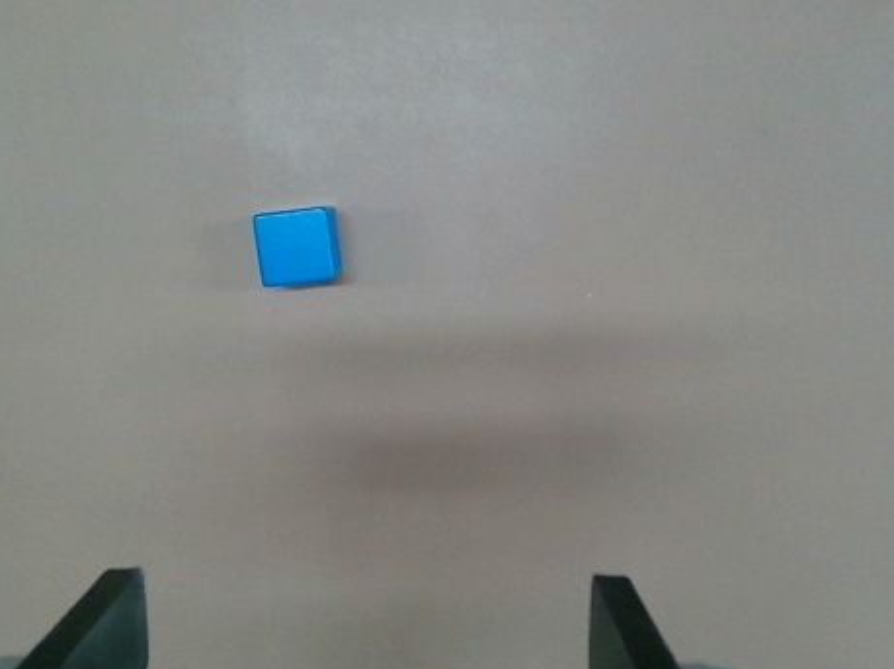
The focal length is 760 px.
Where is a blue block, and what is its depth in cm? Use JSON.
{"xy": [295, 242], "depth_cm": 51.0}
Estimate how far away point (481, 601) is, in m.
0.599
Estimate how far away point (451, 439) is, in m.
0.577
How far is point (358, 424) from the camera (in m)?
0.576
